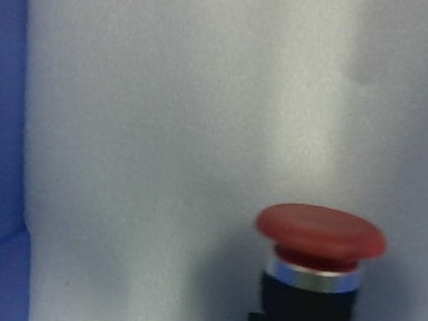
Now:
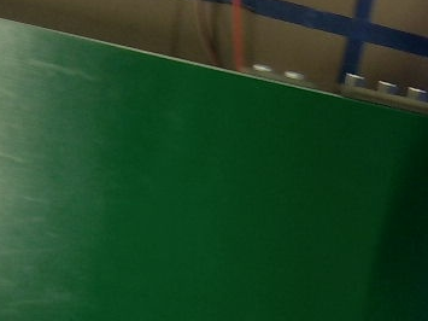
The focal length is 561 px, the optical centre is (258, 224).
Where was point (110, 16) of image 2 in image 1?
out of view
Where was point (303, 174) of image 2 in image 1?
out of view
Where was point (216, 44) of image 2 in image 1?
out of view
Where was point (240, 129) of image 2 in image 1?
out of view
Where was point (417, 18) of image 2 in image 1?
out of view
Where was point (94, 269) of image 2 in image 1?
out of view
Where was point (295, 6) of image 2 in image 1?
out of view
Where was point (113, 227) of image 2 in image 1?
out of view
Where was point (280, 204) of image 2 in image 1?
out of view
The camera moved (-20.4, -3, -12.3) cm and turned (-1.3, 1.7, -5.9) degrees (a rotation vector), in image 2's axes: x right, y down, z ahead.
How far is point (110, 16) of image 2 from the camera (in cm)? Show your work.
Same point in image 1: out of view, so can't triangulate
Depth ~ 30.2 cm
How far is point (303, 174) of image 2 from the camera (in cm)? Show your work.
Same point in image 1: out of view, so can't triangulate
Depth ~ 25.4 cm
